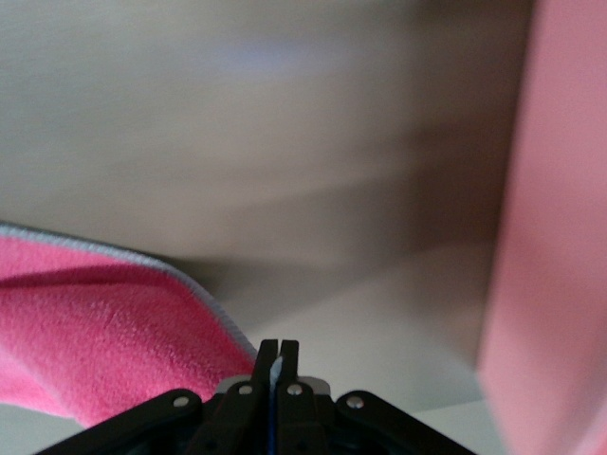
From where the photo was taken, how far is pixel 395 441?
93 mm

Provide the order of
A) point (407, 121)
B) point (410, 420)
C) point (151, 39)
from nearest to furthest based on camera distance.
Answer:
1. point (410, 420)
2. point (151, 39)
3. point (407, 121)

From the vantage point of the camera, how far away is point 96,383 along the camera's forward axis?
180mm

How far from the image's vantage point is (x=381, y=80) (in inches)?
6.30

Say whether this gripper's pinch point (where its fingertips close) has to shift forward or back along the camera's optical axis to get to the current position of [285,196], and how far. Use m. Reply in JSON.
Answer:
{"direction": "forward", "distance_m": 0.025}

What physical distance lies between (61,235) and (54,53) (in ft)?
0.301

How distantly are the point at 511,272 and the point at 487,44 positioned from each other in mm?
124

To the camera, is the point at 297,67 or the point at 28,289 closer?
the point at 297,67

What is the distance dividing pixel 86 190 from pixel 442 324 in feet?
0.780

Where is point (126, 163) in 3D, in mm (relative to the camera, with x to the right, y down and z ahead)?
(-84, -31, 171)

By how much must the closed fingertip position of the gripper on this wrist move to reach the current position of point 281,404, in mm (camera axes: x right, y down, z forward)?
(3, -7, -54)

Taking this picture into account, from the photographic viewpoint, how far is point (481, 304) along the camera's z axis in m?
0.253

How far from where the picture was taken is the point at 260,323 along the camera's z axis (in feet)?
0.798

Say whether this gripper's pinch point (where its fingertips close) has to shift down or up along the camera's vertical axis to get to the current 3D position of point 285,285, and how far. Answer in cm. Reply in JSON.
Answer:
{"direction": "up", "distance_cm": 2.5}

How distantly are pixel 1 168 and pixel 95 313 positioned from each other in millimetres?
81

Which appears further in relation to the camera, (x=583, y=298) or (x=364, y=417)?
(x=583, y=298)

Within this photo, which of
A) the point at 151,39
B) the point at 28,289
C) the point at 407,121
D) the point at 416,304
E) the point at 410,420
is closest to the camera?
the point at 410,420

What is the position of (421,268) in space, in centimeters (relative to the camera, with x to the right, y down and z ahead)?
(7.2, 2.5, 22.8)

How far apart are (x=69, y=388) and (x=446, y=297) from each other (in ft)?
0.736

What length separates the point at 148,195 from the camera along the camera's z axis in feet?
0.595

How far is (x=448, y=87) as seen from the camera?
0.539 feet

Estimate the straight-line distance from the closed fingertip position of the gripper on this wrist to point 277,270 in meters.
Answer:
0.064

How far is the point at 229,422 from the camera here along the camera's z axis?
0.316ft

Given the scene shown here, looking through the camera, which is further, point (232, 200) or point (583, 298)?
point (232, 200)

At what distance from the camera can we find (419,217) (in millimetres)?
205

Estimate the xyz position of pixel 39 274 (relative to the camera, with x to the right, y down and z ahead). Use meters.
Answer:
(-0.144, 0.025, 0.197)

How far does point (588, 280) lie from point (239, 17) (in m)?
0.170
